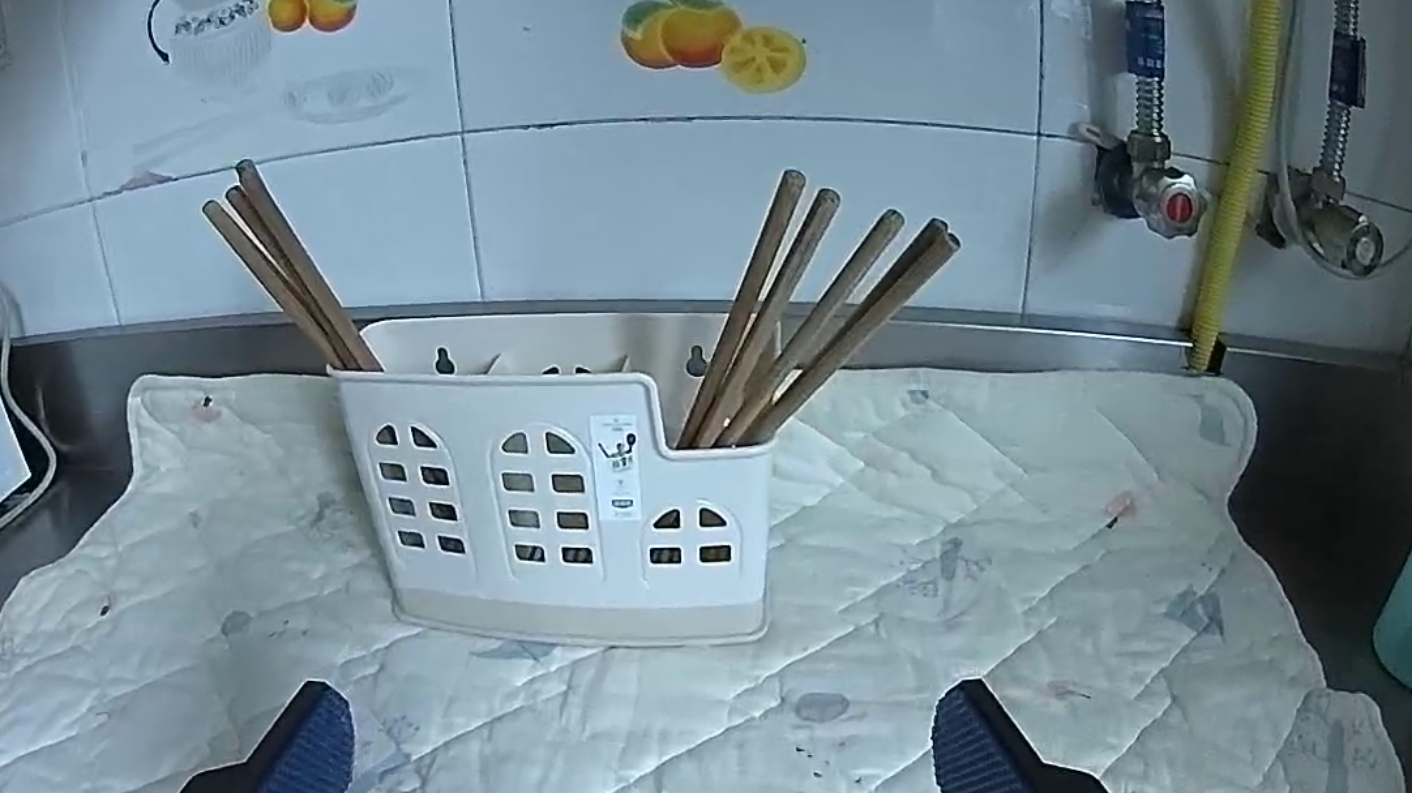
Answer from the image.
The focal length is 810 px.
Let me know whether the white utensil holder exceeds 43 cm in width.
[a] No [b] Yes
a
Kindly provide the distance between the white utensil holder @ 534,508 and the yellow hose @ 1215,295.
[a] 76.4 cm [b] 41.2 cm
b
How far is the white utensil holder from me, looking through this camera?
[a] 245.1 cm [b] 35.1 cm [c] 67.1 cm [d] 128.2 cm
b
